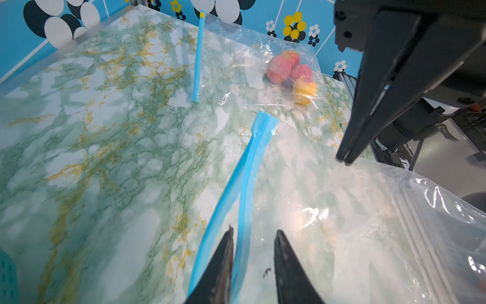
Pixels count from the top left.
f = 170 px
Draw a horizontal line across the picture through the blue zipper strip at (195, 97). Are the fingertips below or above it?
below
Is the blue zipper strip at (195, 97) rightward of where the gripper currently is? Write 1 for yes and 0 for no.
0
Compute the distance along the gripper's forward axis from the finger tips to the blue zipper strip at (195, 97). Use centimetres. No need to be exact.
30 centimetres
